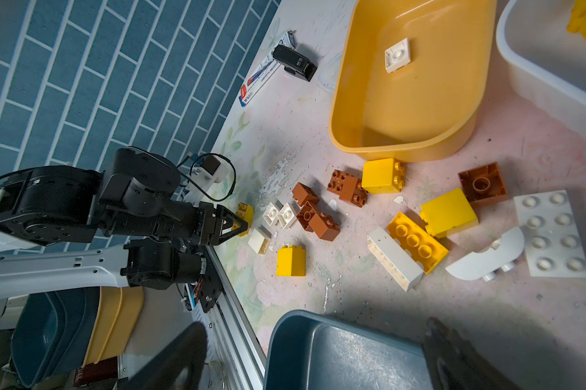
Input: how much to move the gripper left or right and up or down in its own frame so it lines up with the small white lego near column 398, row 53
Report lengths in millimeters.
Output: right: 127 millimeters, up: 125 millimeters
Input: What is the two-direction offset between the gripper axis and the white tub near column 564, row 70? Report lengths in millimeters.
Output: right: 237 millimeters, up: 101 millimeters
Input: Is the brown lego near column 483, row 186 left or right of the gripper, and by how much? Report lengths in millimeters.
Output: right: 171 millimeters
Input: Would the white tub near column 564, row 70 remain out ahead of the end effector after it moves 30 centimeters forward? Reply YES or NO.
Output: NO
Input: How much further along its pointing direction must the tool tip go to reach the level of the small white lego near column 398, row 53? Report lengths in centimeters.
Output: 30.2 centimeters
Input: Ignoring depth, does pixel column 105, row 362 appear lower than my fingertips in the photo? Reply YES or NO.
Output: YES
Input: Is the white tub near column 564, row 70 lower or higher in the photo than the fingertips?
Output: higher
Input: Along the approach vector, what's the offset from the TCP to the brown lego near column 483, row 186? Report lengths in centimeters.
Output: 13.7 centimeters
